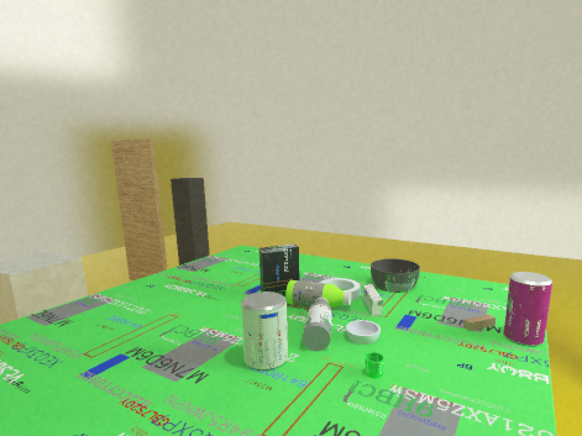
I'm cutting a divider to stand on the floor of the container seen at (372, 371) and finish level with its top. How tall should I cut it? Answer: 1 in.
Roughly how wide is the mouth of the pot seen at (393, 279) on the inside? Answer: 5 in.
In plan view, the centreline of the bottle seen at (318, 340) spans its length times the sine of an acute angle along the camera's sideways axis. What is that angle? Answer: 8°.
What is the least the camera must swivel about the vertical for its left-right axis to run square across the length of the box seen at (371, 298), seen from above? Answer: 1°.
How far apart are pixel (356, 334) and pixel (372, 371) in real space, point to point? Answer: 4 in.
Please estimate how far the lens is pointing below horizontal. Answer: 10°.
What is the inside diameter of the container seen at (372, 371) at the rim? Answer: 1 in.
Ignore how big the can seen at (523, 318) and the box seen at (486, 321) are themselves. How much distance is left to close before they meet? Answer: 1 in.
